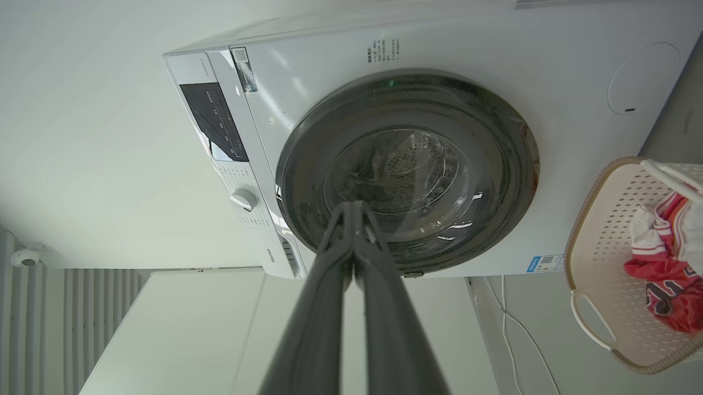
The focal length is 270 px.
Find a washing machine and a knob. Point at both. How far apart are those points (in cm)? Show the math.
Washing machine: pixel (450, 111), depth ≈ 41.0 cm
Knob: pixel (243, 196), depth ≈ 57.6 cm
Difference in the image plane ≈ 39.9 cm
Depth difference = 57.6 − 41.0 = 16.6 cm
Total distance = √(difference in the image plane² + depth difference²) = √(39.9² + 16.6²) = 43.2 cm
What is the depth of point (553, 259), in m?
0.67
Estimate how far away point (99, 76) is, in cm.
96.6
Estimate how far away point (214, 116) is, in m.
0.47
